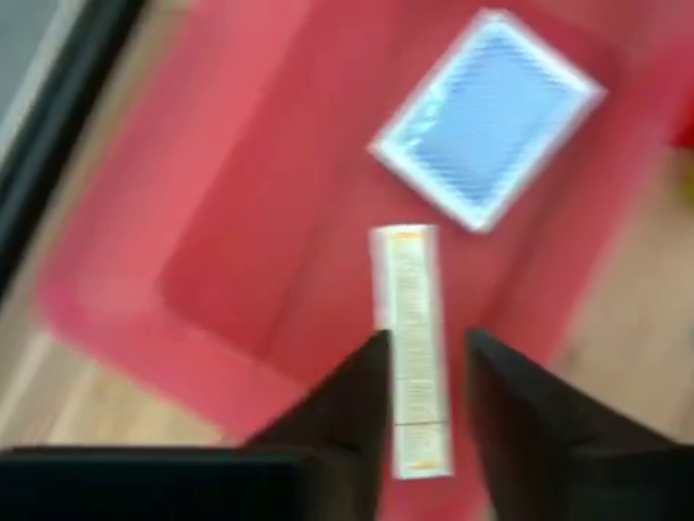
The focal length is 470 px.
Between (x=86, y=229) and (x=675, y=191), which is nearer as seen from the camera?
(x=675, y=191)

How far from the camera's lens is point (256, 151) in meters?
0.25

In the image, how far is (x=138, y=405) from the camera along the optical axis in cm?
24.7

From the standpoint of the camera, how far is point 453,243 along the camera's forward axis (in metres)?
0.23

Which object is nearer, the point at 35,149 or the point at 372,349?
the point at 372,349

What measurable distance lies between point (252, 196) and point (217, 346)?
0.08 m

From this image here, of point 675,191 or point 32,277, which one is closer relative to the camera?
point 675,191

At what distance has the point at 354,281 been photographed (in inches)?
9.39

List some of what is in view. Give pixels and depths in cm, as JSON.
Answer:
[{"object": "blue-backed card", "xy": [489, 119], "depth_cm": 21.5}]

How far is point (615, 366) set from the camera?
222 mm

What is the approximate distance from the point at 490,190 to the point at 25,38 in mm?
253

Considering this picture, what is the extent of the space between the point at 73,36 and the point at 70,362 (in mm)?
164

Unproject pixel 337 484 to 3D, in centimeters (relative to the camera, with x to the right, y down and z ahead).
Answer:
(-0.1, 2.3, 4.8)

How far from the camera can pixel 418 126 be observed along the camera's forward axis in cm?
21.8

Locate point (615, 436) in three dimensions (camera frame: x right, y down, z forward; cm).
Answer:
(3.4, 2.3, 5.7)

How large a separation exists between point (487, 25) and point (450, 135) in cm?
5.6

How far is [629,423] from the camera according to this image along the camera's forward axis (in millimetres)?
60

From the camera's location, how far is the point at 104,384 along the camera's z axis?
250 millimetres
